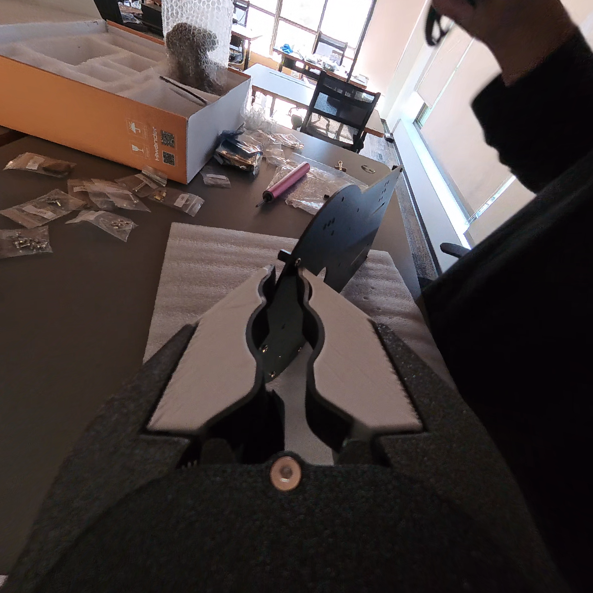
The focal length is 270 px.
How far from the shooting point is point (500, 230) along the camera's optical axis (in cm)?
30.9

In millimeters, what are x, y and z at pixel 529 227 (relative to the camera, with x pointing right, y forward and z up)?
(222, 269, 66)

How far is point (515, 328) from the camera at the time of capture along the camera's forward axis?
265 millimetres

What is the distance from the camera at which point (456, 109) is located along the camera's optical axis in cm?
310.9

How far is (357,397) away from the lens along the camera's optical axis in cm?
7.1

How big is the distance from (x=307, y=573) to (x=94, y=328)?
25.1 cm

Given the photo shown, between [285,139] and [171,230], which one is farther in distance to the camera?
[285,139]

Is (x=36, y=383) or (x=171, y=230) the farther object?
(x=171, y=230)

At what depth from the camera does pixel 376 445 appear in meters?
0.062

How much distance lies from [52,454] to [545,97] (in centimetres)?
55.9

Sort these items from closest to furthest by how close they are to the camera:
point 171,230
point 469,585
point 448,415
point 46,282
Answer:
1. point 469,585
2. point 448,415
3. point 46,282
4. point 171,230

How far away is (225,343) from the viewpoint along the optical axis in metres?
0.086

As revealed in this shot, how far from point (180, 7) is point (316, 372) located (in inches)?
28.20

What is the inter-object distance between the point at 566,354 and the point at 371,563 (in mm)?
276

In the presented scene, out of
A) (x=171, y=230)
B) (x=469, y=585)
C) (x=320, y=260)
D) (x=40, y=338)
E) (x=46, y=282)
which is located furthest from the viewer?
(x=171, y=230)

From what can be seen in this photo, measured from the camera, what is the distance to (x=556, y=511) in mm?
225

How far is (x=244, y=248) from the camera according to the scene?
33.9 centimetres

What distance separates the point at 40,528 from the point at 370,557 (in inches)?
2.22

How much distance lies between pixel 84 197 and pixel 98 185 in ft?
0.073

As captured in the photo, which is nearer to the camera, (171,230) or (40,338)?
(40,338)

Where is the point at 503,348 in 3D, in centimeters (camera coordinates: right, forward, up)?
(20.1, 27.2, -5.0)

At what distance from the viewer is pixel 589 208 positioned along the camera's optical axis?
0.226 metres

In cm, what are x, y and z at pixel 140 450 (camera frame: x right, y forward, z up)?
(-3.4, 5.8, -3.3)
